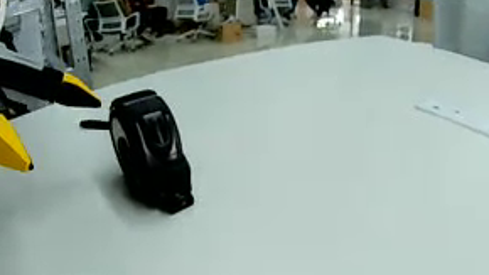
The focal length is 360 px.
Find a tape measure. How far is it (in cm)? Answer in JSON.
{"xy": [152, 147], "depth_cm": 28.2}
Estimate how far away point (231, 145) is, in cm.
38.7
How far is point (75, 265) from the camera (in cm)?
23.8
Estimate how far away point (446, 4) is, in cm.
98.3
